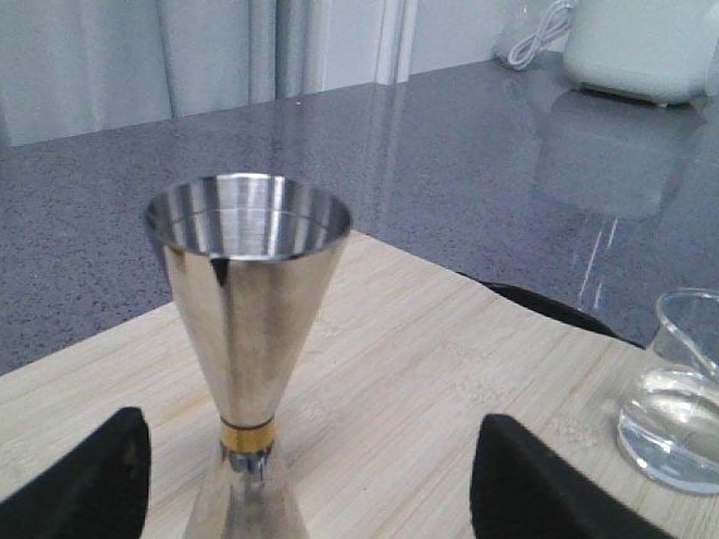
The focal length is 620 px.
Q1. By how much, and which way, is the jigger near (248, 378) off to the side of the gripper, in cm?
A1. 1.5 cm left

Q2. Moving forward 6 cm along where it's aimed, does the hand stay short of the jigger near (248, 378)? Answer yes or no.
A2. no

